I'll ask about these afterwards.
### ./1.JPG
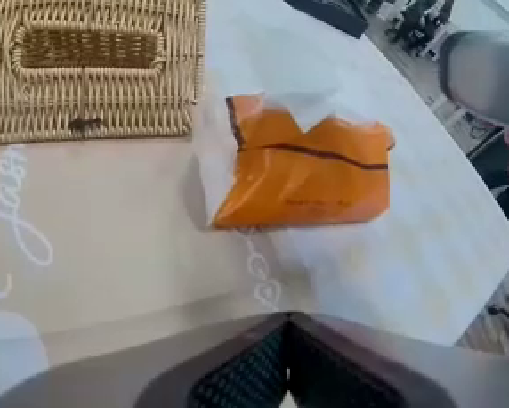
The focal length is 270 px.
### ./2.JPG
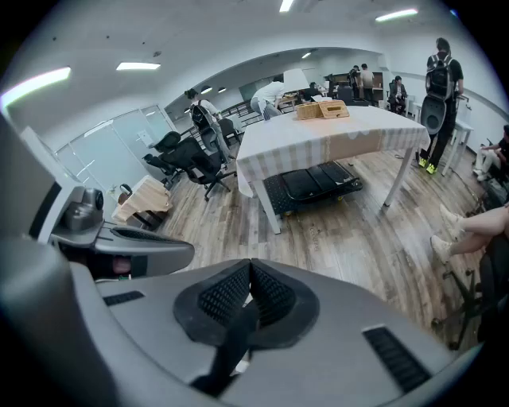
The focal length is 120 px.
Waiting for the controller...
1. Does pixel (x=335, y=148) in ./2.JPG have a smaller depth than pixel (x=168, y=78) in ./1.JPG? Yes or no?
no
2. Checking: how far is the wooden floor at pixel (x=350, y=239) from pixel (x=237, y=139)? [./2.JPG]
359.4 centimetres
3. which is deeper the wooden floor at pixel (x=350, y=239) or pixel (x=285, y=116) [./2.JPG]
pixel (x=285, y=116)
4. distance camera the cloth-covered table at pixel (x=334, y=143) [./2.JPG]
44.5 centimetres
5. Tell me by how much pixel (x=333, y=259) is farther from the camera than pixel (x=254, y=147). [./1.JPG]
4.5 centimetres
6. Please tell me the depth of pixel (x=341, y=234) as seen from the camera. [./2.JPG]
82.1 centimetres
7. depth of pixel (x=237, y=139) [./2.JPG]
336.9 centimetres
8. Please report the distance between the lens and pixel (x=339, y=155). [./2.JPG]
48.0 centimetres
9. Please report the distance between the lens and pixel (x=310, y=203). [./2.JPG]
95.9 centimetres
